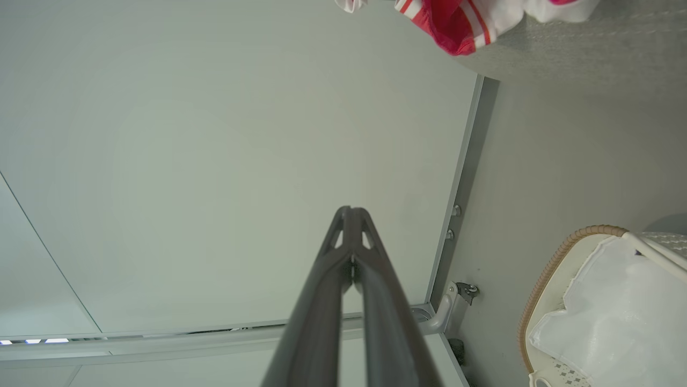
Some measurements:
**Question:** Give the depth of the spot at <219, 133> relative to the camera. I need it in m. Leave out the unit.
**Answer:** 0.612

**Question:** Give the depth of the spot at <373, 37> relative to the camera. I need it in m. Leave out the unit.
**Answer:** 0.558

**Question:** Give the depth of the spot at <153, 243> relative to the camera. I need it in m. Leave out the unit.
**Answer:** 0.723

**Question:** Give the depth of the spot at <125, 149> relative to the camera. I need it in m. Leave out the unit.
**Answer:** 0.597

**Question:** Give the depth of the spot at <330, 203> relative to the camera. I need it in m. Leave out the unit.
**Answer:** 0.736

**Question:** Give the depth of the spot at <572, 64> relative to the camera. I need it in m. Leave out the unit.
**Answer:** 0.177

